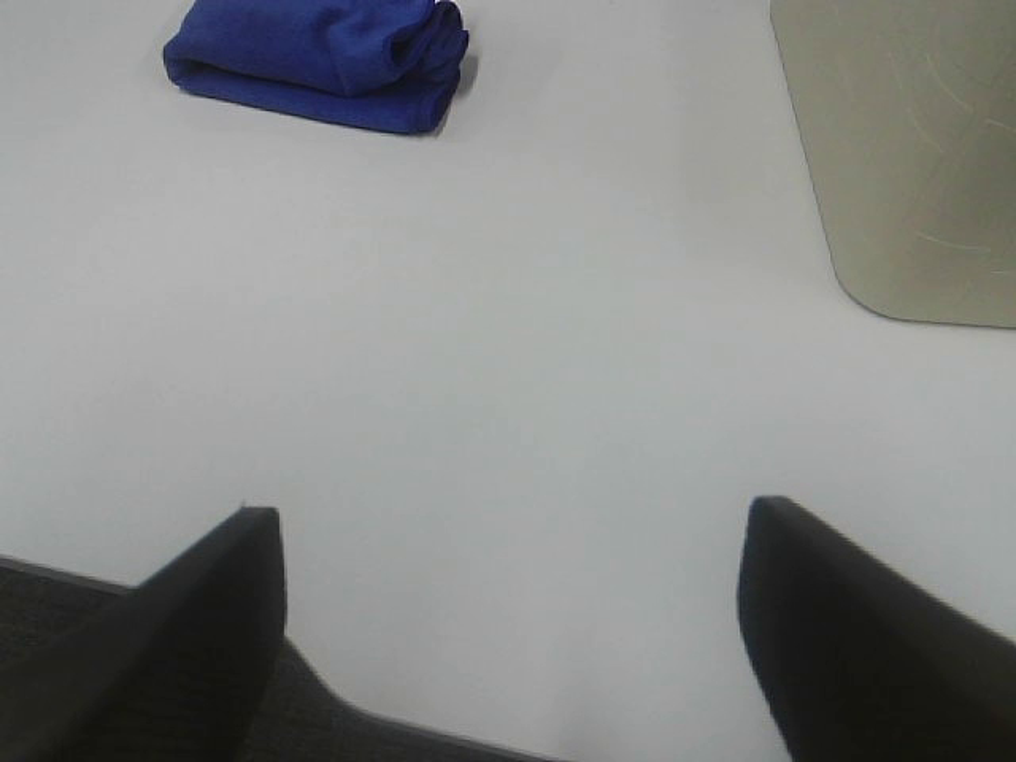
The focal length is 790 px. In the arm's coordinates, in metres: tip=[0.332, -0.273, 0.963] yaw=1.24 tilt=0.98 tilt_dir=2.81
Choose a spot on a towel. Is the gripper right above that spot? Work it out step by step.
Towel: at (319, 59)
Where the gripper would land: below the picture
Error right in the picture ≈ -0.103 m
Error up in the picture ≈ 0.376 m
Picture right, in the arm's axes = (cos(yaw), sin(yaw)) = (cos(1.24), sin(1.24)) = (0.325, 0.946)
Picture up, in the arm's axes = (-sin(yaw), cos(yaw)) = (-0.946, 0.325)
Move = error right × picture right + error up × picture up = -0.103 × (0.325, 0.946) + 0.376 × (-0.946, 0.325) = (-0.389, 0.025) m
New position = tip + move = (0.332, -0.273) + (-0.389, 0.025) = (-0.057, -0.248) m
Distance to move = √((-0.389)² + 0.025²) = 0.390 m
Lined up (within 0.02 m)? 0.390 ≥ 0.02, so no
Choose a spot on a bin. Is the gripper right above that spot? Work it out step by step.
Bin: at (905, 151)
Where the gripper would land: below the picture
Error right in the picture ≈ 0.176 m
Error up in the picture ≈ 0.224 m
Picture right, in the arm's axes = (cos(yaw), sin(yaw)) = (cos(1.24), sin(1.24)) = (0.325, 0.946)
Picture up, in the arm's axes = (-sin(yaw), cos(yaw)) = (-0.946, 0.325)
Move = error right × picture right + error up × picture up = 0.176 × (0.325, 0.946) + 0.224 × (-0.946, 0.325) = (-0.155, 0.239) m
New position = tip + move = (0.332, -0.273) + (-0.155, 0.239) = (0.177, -0.034) m
Distance to move = √((-0.155)² + 0.239²) = 0.285 m
Lined up (within 0.02 m)? 0.285 ≥ 0.02, so no
